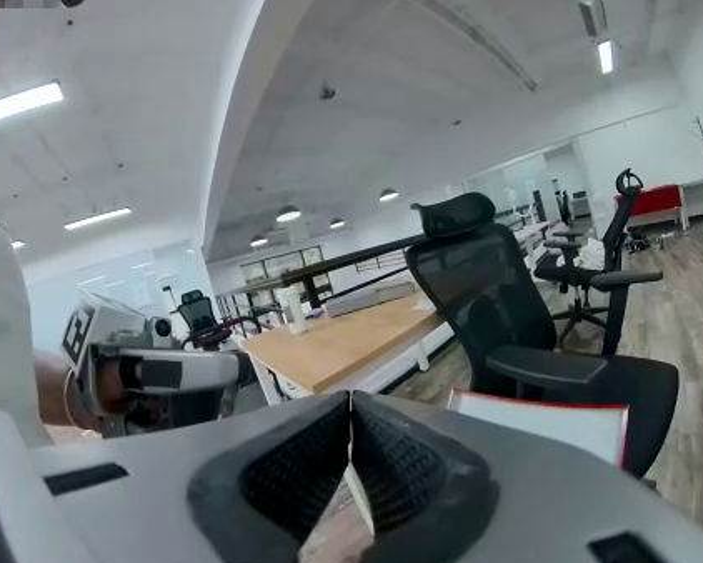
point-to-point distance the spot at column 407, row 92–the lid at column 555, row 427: 4777 mm
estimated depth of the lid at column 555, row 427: 369 mm
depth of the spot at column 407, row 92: 3582 mm
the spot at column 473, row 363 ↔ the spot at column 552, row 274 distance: 1314 mm
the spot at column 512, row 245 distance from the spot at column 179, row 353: 1097 mm
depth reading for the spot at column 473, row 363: 715 mm
